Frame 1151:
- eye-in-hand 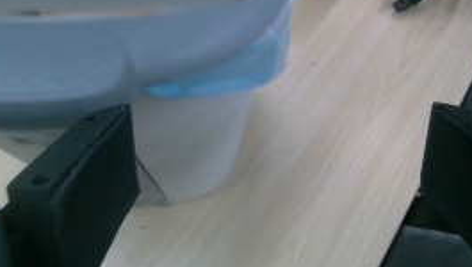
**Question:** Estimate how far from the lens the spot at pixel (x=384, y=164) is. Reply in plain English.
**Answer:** Somewhere near 37.7 cm.

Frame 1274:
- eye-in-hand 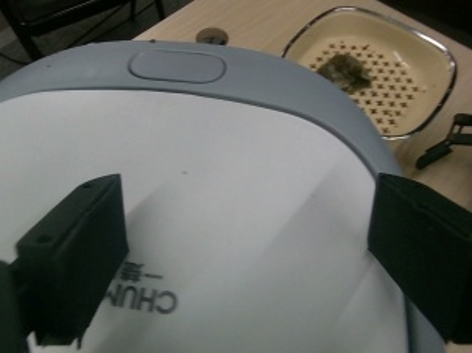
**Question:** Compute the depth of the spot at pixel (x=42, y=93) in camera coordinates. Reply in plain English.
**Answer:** Looks like 11.2 cm.

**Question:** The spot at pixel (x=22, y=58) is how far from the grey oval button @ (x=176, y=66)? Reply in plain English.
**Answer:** Best guess: 157.9 cm.

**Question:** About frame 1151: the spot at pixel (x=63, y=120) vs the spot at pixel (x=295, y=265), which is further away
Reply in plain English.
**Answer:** The spot at pixel (x=295, y=265).

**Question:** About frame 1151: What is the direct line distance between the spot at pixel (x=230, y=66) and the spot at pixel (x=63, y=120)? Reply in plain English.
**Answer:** About 6.0 cm apart.

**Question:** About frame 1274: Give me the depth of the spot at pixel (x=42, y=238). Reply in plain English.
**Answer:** 6.2 cm from the camera.

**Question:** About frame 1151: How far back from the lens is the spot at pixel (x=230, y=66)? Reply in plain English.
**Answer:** Roughly 14.2 cm.

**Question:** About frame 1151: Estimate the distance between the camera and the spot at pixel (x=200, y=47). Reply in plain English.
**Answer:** Approximately 12.6 cm.

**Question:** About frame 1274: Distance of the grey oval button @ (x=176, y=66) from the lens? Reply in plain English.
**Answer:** It's roughly 12.4 cm from the lens.

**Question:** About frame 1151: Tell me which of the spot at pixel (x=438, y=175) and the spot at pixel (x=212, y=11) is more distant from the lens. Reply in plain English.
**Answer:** The spot at pixel (x=212, y=11) sits farther back.

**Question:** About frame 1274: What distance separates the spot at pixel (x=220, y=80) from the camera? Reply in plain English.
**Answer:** 12.1 cm from the camera.

